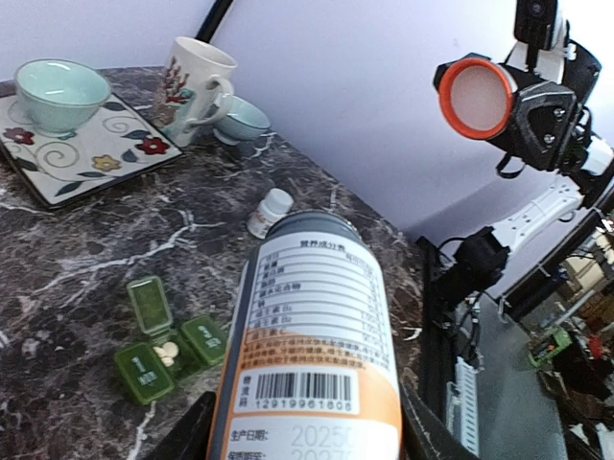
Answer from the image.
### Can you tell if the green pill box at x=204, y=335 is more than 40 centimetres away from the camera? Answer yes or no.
no

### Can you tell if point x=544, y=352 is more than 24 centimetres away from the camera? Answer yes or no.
yes

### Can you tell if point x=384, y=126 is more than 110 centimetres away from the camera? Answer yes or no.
no

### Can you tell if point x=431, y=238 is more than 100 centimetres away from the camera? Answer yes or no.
no

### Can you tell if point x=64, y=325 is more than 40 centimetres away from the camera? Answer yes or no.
no

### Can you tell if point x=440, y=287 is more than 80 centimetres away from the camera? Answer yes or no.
no

